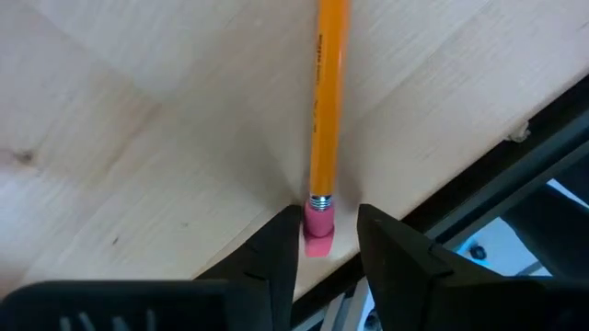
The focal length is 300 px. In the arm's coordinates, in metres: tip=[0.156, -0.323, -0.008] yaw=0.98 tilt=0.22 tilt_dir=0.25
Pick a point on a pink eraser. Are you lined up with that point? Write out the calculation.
Pink eraser: at (319, 228)
Where the gripper would land: (324, 220)
Offset right in the picture ≈ -0.003 m
Offset up in the picture ≈ 0.002 m
Picture right, in the arm's axes = (cos(yaw), sin(yaw)) = (cos(0.98), sin(0.98)) = (0.557, 0.830)
Picture up, in the arm's axes = (-sin(yaw), cos(yaw)) = (-0.830, 0.557)
Move = offset right × picture right + offset up × picture up = -0.003 × (0.557, 0.830) + 0.002 × (-0.830, 0.557) = (-0.003, -0.001) m
New position = tip + move = (0.156, -0.323) + (-0.003, -0.001) = (0.153, -0.324) m
Length of the move = √((-0.003)² + (-0.001)²) = 0.003 m
Lined up (within 0.02 m)? 0.003 < 0.02, so yes
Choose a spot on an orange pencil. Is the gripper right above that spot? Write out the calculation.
Orange pencil: at (332, 36)
Where the gripper would land: (324, 220)
Offset right in the picture ≈ -0.001 m
Offset up in the picture ≈ 0.062 m
Picture right, in the arm's axes = (cos(yaw), sin(yaw)) = (cos(0.98), sin(0.98)) = (0.557, 0.830)
Picture up, in the arm's axes = (-sin(yaw), cos(yaw)) = (-0.830, 0.557)
Move = offset right × picture right + offset up × picture up = -0.001 × (0.557, 0.830) + 0.062 × (-0.830, 0.557) = (-0.052, 0.034) m
New position = tip + move = (0.156, -0.323) + (-0.052, 0.034) = (0.104, -0.289) m
Length of the move = √((-0.052)² + 0.034²) = 0.062 m
Lined up (within 0.02 m)? 0.062 ≥ 0.02, so no
